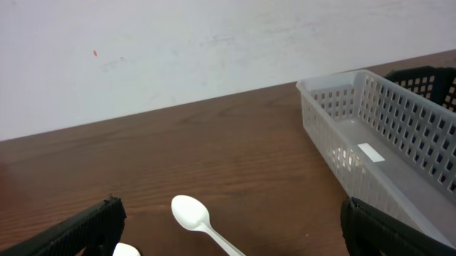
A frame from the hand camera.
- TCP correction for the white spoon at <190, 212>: left: 50 mm, down: 156 mm
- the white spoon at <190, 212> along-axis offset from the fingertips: 148 mm
